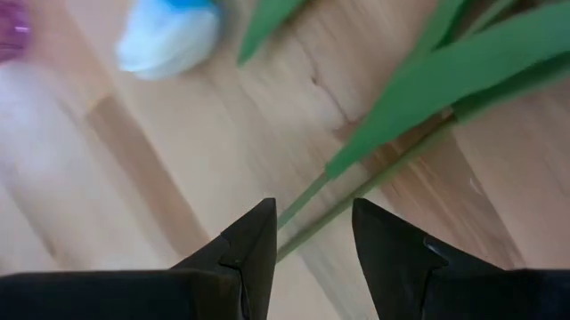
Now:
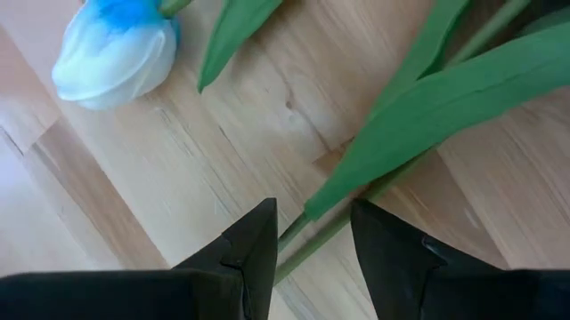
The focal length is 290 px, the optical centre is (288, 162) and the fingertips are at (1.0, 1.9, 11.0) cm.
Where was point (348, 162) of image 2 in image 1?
[365, 128]
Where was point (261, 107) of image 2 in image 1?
[290, 83]
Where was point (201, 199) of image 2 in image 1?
[237, 170]
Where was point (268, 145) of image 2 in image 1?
[295, 118]
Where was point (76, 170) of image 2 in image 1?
[125, 139]
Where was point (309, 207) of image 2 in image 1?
[328, 169]
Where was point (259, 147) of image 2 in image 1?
[287, 119]
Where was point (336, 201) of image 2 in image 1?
[352, 162]
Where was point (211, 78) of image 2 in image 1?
[249, 56]
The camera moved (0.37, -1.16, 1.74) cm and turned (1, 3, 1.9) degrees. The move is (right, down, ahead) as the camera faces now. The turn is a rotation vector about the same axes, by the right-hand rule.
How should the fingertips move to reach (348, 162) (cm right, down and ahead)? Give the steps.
Same point in image 1: (365, 128)
Lens distortion: small
Without the rotation = (365, 128) rotated by (-1, -3, -1.9) degrees = (348, 131)
Disparity in y = 131 - 162 = -31 px
Pixels from centre = 131 - 162 = -31 px
Depth = (focal length · move down - pixels from centre · move ahead) / disparity = (290 · (-1.16) - (-31) · 1.74) / (-31) = (-336.4 - (-53.94)) / (-31) = -282.46 / (-31) = 9.1 cm
Right of the camera = (x - centre x) · depth / focal length = (348 - 288) · 9.1 / 290 = 1.9 cm
Down from the camera = (y - centre y) · depth / focal length = (162 - 162) · 9.1 / 290 = 0.0 cm
From the fingertips = (right, down, depth) - fingertips = (1.9, 0.0, 9.1) - (1.0, 1.9, 11.0) = (0.9, -1.9, -1.9) cm
Is that point where the fingertips would close? no
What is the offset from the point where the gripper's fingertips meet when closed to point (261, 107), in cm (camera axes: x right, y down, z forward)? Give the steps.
Same point in image 1: (290, 83)
Lens distortion: small
Without the rotation = (290, 83) rotated by (-1, -3, -1.9) degrees = (272, 89)
Disparity in y = 89 - 107 = -18 px
Pixels from centre = 89 - 162 = -73 px
Depth = (focal length · move down - pixels from centre · move ahead) / disparity = (290 · (-1.16) - (-73) · 1.74) / (-18) = (-336.4 - (-127.02)) / (-18) = -209.38 / (-18) = 11.6 cm
Right of the camera = (x - centre x) · depth / focal length = (261 - 288) · 11.6 / 290 = -1.1 cm
Down from the camera = (y - centre y) · depth / focal length = (107 - 162) · 11.6 / 290 = -2.2 cm
From the fingertips = (right, down, depth) - fingertips = (-1.1, -2.2, 11.6) - (1.0, 1.9, 11.0) = (-2.1, -4.1, 0.6) cm
Is that point where the fingertips would close? no
